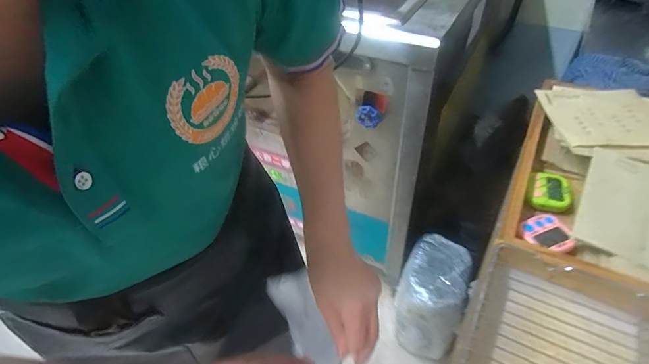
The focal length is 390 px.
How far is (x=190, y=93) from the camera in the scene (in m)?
0.227

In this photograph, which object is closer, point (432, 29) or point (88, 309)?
point (88, 309)

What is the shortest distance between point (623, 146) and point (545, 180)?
4.78 inches

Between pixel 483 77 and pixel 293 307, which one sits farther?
pixel 483 77

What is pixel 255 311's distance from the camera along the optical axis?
577 millimetres

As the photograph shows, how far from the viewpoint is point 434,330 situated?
1114 millimetres

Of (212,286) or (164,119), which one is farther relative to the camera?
(212,286)

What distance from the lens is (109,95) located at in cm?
19.4

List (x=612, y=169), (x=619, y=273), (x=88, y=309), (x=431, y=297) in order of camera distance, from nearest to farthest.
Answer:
(x=88, y=309), (x=619, y=273), (x=612, y=169), (x=431, y=297)

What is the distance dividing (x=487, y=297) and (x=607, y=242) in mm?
193

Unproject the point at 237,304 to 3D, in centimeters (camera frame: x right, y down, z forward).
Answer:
(-12.3, 17.4, 56.0)

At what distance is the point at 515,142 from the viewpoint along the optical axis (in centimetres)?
161.8

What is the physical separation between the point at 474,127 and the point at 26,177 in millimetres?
1770

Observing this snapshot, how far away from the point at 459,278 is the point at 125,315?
84.9 cm

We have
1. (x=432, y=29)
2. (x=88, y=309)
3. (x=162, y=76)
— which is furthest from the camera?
(x=432, y=29)

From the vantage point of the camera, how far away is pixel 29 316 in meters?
0.400

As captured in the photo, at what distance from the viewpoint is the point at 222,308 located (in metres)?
0.549

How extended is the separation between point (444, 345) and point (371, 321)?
84.1 cm

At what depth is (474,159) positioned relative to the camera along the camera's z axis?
172.1 cm

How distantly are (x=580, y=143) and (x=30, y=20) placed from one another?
0.690 meters

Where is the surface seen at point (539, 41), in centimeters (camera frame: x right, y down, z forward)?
(85.2, -56.0, 156.3)

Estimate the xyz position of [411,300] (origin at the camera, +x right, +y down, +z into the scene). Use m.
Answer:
(0.226, 0.308, 1.022)

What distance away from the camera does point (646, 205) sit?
52.3cm
